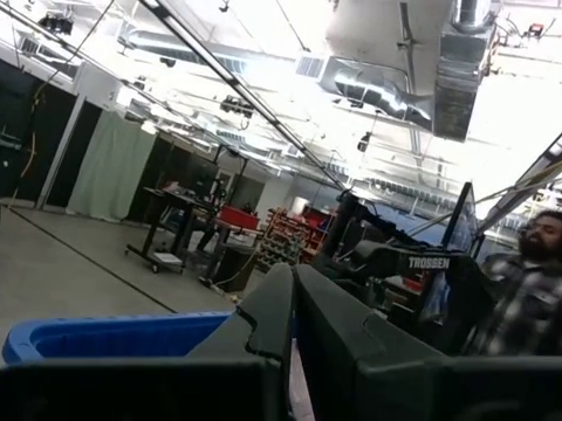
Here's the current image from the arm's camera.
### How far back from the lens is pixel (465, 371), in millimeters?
36

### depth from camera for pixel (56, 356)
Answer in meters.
0.357

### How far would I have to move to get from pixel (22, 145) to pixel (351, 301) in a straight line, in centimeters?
377.4

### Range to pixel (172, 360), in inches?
1.4

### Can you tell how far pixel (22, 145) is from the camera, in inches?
121.4

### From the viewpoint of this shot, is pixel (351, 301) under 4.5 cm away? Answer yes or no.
no

